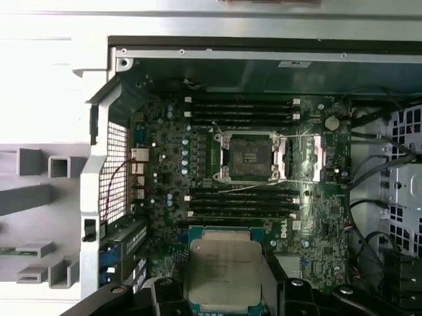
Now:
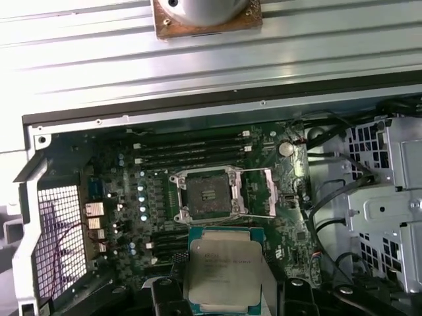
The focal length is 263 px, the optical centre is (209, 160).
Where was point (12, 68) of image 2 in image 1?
[71, 9]
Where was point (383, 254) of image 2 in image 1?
[417, 234]
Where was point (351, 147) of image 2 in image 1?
[395, 130]
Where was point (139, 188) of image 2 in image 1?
[184, 142]
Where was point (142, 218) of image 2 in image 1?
[183, 171]
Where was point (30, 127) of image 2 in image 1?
[113, 48]
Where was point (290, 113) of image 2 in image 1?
[348, 83]
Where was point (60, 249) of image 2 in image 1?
[113, 181]
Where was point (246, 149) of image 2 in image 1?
[294, 116]
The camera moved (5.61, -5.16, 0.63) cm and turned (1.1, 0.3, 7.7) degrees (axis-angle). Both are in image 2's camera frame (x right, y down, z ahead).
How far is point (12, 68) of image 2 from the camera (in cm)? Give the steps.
Match in image 1: (71, 9)
Lens distortion: small
Corrected for the turn = (71, 9) rotated by (-1.1, -0.3, -7.7) degrees = (52, 35)
Disparity in x = 52 − 12 = 40 px
Pixels from centre = 52 − 209 = -157 px
Depth = (focal length × move right − pixels from centre × move ahead) / disparity = (263 × 5.61 − (-157) × 0.63) / 40 = (1475.43 − (-98.91)) / 40 = 1574.34 / 40 = 39.4 cm
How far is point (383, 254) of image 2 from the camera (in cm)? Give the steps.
Match in image 1: (417, 234)
Lens distortion: small
Corrected for the turn = (417, 234) rotated by (-1.1, -0.3, -7.7) degrees = (424, 211)
Disparity in y = 211 − 254 = -43 px
Pixels from centre = 211 − 160 = 51 px
Depth = (focal length × move down − pixels from centre × move ahead) / disparity = (263 × (-5.16) − 51 × 0.63) / (-43) = (-1357.08 − 32.13) / (-43) = -1389.21 / (-43) = 32.3 cm
